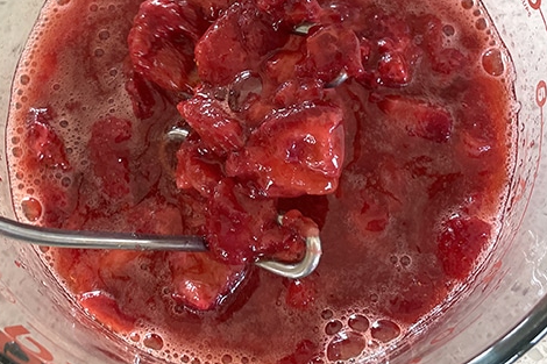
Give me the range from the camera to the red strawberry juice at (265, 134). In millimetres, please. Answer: About 386 mm.
